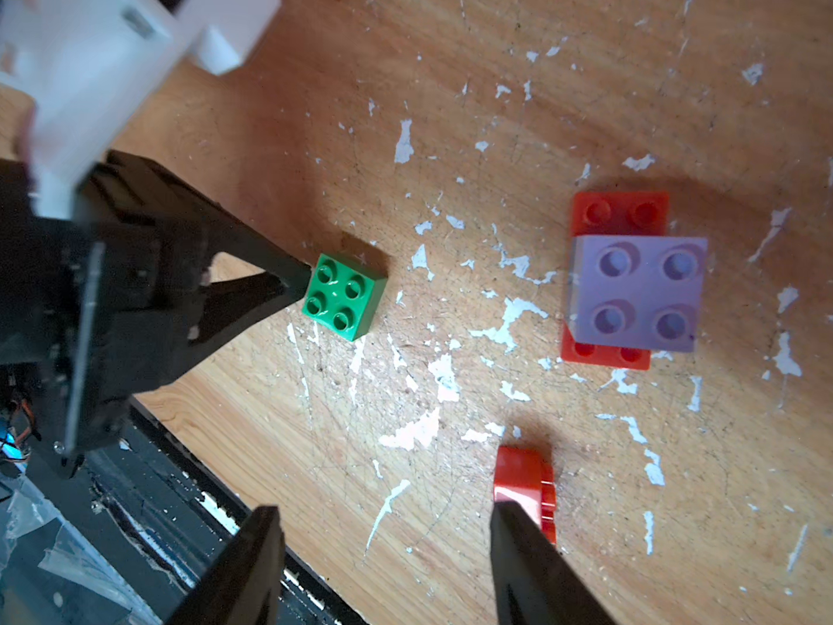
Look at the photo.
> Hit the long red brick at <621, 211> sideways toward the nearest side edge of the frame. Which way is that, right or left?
right
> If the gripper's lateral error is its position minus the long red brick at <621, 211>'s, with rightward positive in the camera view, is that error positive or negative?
negative
